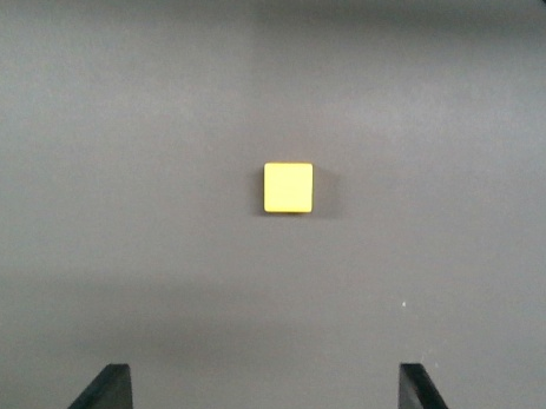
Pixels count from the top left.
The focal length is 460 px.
Prompt: Hey, how wide's the small yellow cube at column 287, row 178? Use metres. Digits only.
Response: 0.049

